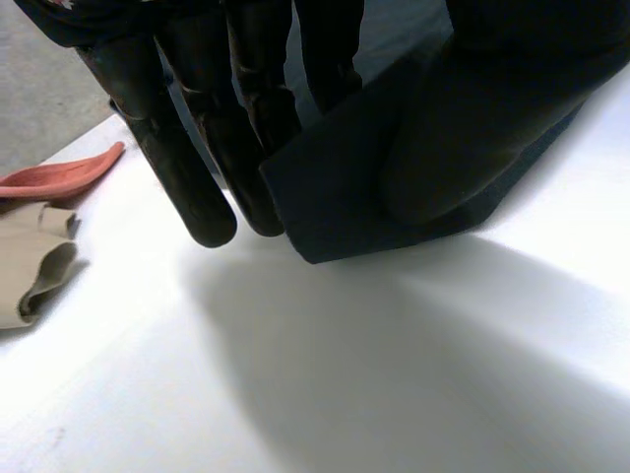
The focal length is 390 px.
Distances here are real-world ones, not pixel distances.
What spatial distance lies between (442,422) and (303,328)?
5.5 cm

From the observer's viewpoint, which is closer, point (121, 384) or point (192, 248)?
point (121, 384)

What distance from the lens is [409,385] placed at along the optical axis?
0.118m

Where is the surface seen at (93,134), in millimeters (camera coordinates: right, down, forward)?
(-320, -151, 551)

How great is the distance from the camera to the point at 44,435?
14.1 centimetres

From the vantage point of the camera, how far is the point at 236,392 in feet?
0.434

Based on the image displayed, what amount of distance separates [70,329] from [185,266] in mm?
62

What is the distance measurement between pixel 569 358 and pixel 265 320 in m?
0.101

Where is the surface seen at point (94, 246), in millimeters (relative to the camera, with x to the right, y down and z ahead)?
(-133, 4, 231)

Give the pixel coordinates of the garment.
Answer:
[345,188]

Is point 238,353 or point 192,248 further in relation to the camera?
point 192,248

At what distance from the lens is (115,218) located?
250 mm

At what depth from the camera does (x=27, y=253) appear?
202 millimetres

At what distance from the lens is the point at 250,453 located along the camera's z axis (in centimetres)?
11.8

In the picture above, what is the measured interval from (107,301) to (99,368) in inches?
1.58

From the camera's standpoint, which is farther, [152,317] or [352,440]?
[152,317]

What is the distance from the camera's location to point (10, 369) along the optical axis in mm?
177

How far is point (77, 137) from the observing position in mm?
590
